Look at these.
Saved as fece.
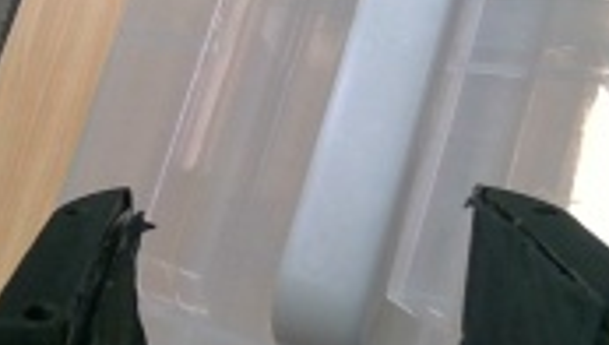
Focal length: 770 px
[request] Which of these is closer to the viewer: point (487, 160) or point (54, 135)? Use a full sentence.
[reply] Depth-wise, of point (487, 160) and point (54, 135), the nearer is point (487, 160).
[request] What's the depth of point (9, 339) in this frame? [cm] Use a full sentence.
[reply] The distance between the camera and point (9, 339) comes out to 6.9 cm.
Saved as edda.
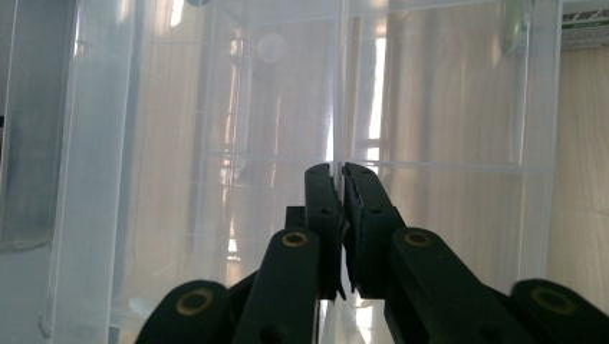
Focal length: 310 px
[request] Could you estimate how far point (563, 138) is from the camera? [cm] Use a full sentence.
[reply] Relative to the camera, point (563, 138) sits at a depth of 23.6 cm.
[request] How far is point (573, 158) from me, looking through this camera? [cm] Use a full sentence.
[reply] Looking through the camera, point (573, 158) is about 23.3 cm away.
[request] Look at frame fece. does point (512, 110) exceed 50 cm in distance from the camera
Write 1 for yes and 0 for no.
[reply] 0
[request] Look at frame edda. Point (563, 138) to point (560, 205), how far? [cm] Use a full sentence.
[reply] The actual distance between point (563, 138) and point (560, 205) is close to 5.2 cm.
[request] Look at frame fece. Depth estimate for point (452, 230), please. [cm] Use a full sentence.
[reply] The picture puts point (452, 230) at a depth of 31.7 cm.
